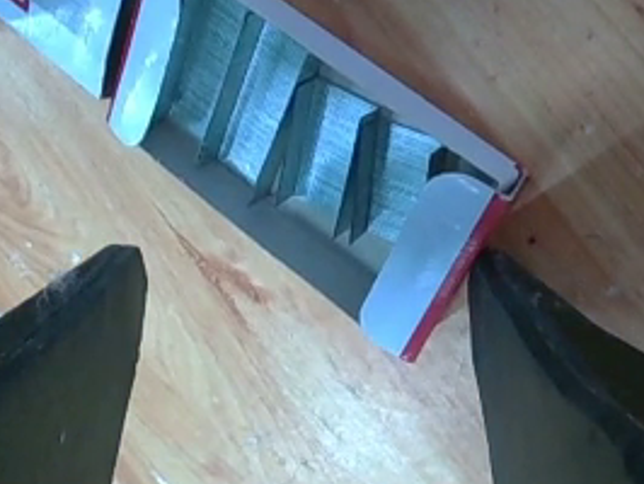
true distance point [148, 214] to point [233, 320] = 3 cm
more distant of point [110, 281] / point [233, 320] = point [233, 320]
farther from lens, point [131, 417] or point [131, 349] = point [131, 417]
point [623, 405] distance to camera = 9 cm
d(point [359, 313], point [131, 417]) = 10 cm
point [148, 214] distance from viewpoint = 20 cm
